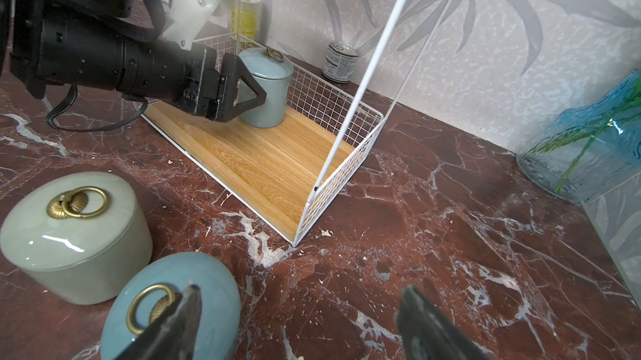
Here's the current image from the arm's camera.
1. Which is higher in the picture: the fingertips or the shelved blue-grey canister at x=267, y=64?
The shelved blue-grey canister at x=267, y=64
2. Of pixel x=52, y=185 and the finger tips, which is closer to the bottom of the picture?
The finger tips
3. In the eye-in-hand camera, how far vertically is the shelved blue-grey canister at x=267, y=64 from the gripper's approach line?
0.047 m up
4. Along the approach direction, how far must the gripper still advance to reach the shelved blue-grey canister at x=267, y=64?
Roughly 0.291 m
